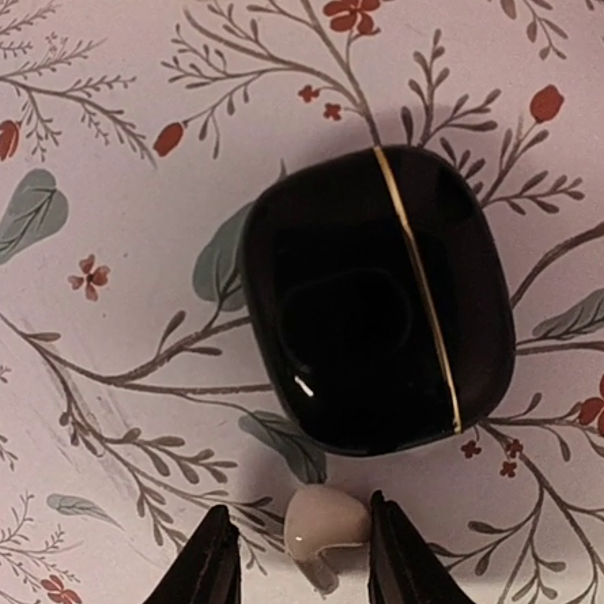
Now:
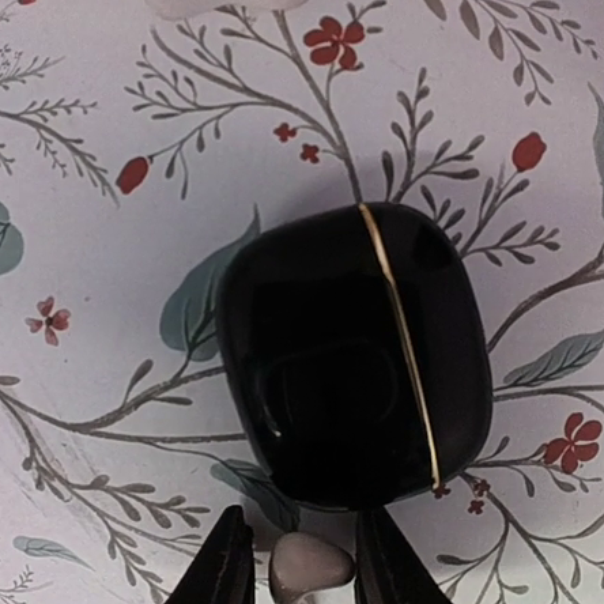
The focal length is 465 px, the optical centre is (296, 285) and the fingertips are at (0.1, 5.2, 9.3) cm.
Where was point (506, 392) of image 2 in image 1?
[536, 345]
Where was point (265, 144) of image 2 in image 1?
[290, 106]
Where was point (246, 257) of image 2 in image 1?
[266, 198]
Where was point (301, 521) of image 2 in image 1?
[327, 474]
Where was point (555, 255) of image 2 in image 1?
[580, 204]
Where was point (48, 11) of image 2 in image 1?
[90, 0]
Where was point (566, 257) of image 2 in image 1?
[592, 207]
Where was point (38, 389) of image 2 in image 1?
[77, 344]
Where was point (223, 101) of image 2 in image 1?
[251, 69]
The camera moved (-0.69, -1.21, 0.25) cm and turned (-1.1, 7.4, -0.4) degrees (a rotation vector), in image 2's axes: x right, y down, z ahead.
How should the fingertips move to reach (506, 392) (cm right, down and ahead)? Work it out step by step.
Match in image 1: (536, 345)
Lens distortion: large, but it mostly cancels out here
With the camera's turn undone = (536, 345) rotated by (1.1, -7.4, 0.4) degrees = (464, 334)
Parallax in y = 334 − 392 = -58 px
Pixels from centre = 334 − 285 = 49 px
Depth = (focal length × move down − pixels from centre × move ahead) / parallax = (465 × (-1.21) − 49 × 0.25) / (-58) = (-562.65 − 12.25) / (-58) = -574.9 / (-58) = 9.9 cm
Right of the camera ≈ 4.9 cm
Down from the camera ≈ 2.5 cm
From the fingertips = (right, down, depth) − fingertips = (4.9, 2.5, 9.9) − (0.1, 5.2, 9.3) = (4.8, -2.7, 0.6) cm
Is that point where the fingertips would close? no
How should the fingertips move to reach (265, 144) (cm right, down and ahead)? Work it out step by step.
Match in image 1: (290, 106)
Lens distortion: too large to triangulate
Depth by eye ≈ 9.0 cm
Right of the camera = (x − centre x) × depth / focal length = (265 − 296) × 9.0 / 465 = -0.6 cm
Down from the camera = (y − centre y) × depth / focal length = (144 − 285) × 9.0 / 465 = -2.7 cm
From the fingertips = (right, down, depth) − fingertips = (-0.6, -2.7, 9.0) − (0.1, 5.2, 9.3) = (-0.7, -7.9, -0.3) cm
Is that point where the fingertips would close? no
